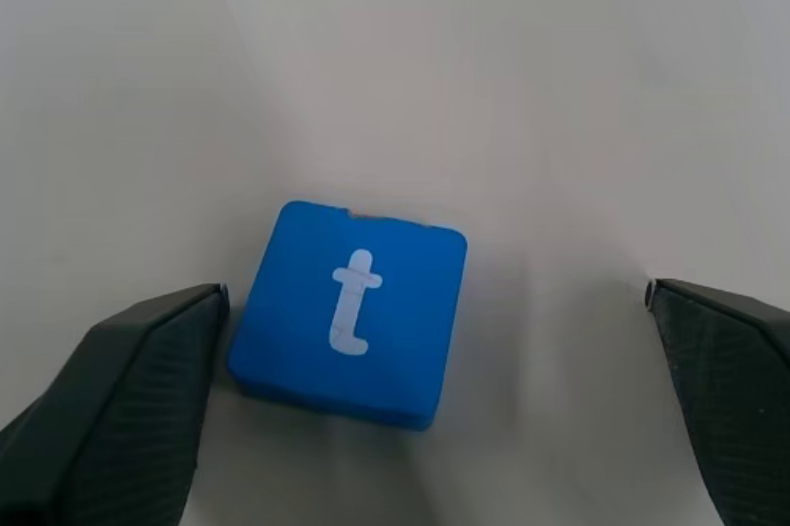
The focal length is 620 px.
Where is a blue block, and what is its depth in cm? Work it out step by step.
Pixel: (347, 325)
Opposite edges: (251, 293), (451, 333)
Span in pixels = sqrt((451 - 251)**2 + (333 - 293)**2) = 204 px
True span ~ 3.1 cm
Depth = focal length * true span / span in pixels = 620 * 3.1 / 204 = 9.4 cm
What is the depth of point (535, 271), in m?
0.112
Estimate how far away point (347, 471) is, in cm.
9.8
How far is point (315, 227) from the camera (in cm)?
10.2
